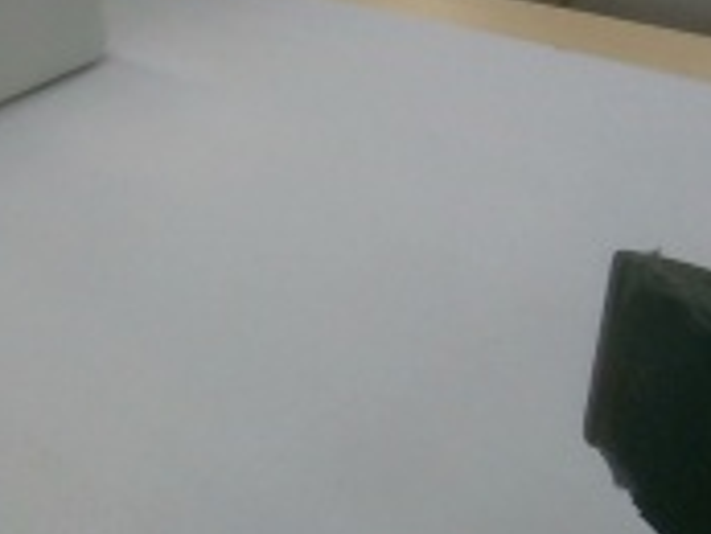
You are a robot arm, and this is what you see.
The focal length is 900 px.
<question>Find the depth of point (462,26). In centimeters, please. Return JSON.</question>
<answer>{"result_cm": 48.9}</answer>
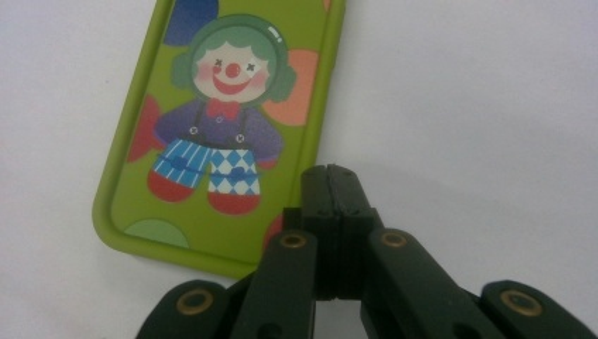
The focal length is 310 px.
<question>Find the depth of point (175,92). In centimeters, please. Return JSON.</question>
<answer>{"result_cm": 12.0}</answer>
